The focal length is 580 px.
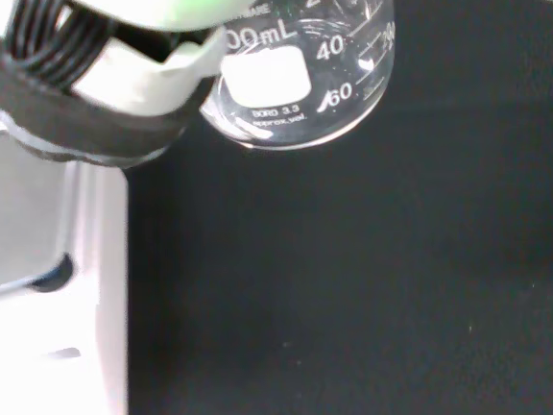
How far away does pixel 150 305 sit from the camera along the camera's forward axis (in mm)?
378

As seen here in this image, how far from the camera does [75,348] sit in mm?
305

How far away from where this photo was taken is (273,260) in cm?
38.9

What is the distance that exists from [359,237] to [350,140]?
10.0 cm

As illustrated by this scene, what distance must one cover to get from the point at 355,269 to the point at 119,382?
0.156 meters

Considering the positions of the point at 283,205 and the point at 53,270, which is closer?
the point at 53,270

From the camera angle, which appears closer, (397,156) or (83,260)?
(83,260)

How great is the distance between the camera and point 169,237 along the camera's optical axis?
416mm

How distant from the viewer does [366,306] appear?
0.355 m

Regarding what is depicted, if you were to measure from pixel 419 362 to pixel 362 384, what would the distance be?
0.034m

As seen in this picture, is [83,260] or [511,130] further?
[511,130]

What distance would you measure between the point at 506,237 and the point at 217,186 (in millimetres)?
206

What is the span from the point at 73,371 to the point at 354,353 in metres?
0.152

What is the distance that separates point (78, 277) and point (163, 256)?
0.281 feet

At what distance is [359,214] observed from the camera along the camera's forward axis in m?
0.406

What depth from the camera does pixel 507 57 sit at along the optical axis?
0.504 metres

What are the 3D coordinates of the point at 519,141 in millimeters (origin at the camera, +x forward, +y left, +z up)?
(432, -177, 48)

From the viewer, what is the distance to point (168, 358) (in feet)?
1.150

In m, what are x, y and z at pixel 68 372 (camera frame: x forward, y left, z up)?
(0.306, 0.108, -0.085)

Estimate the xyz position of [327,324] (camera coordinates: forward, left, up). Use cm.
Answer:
(35.1, -3.1, -7.0)

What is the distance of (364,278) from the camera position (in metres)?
0.369
